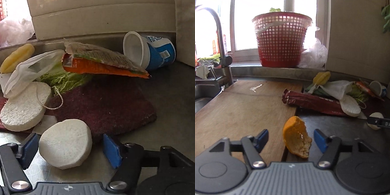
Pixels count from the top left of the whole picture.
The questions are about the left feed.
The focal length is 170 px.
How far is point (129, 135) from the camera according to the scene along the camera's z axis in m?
0.17

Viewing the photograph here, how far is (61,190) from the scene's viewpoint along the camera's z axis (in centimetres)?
5.5

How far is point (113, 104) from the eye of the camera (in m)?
0.18

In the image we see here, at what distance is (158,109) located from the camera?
196 millimetres

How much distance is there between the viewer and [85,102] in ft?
0.61

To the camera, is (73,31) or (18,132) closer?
(18,132)

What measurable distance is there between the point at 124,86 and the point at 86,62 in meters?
0.06

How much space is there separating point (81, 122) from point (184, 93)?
16.8 cm

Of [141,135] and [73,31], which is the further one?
[73,31]

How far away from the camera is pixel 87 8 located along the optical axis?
0.29 metres

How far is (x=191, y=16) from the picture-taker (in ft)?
0.67

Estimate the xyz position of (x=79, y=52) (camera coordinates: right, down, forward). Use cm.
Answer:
(-2.1, -5.6, 19.8)

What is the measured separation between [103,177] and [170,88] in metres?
0.17

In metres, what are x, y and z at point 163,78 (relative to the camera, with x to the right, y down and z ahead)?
(0.108, -0.031, 0.255)

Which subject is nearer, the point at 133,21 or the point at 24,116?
the point at 24,116

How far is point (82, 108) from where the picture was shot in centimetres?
18.1

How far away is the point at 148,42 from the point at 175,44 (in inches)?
3.14
